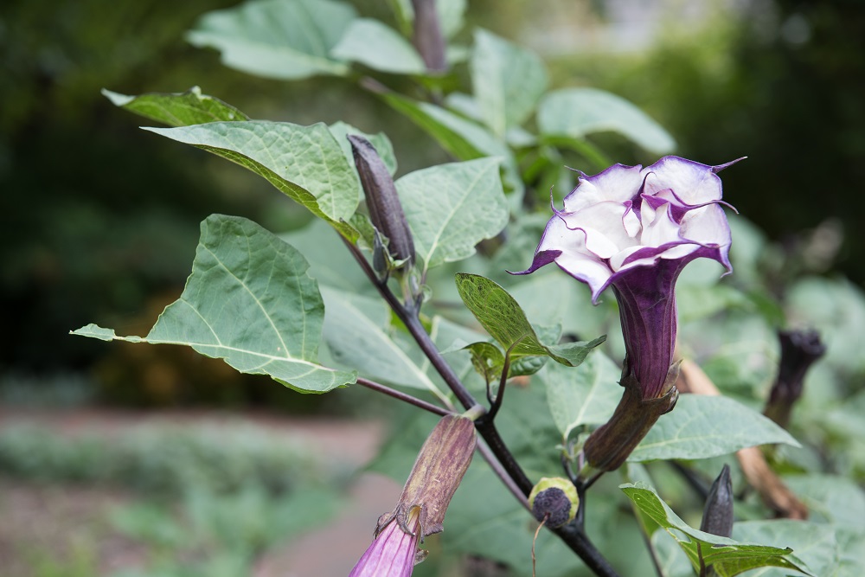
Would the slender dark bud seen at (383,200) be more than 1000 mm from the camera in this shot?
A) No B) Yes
A)
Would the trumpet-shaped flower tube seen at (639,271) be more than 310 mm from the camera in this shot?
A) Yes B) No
A)
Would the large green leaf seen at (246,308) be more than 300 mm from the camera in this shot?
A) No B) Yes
B)
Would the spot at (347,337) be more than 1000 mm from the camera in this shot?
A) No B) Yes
A)
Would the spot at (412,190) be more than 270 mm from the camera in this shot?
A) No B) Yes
B)
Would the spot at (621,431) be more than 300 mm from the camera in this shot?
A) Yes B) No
A)
